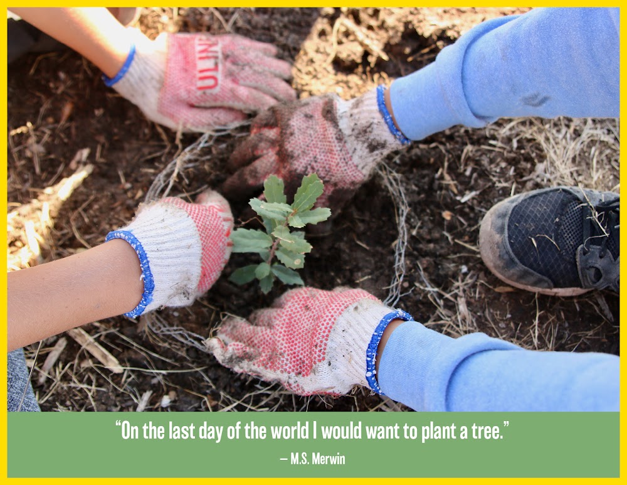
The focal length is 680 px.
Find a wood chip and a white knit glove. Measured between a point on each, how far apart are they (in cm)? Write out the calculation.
Wood chip: at (96, 349), depth ≈ 75.1 cm
White knit glove: at (308, 340), depth ≈ 68.5 cm
Difference across the image ≈ 23.5 cm
Depth difference = 75.1 - 68.5 = 6.6 cm
Total distance = sqrt(difference across the image^2 + depth difference^2) = sqrt(23.5^2 + 6.6^2) = 24.4 cm
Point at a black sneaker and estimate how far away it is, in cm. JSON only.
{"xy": [554, 241], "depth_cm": 75.7}
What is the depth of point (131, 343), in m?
0.752
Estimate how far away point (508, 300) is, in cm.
78.7
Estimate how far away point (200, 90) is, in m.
0.801
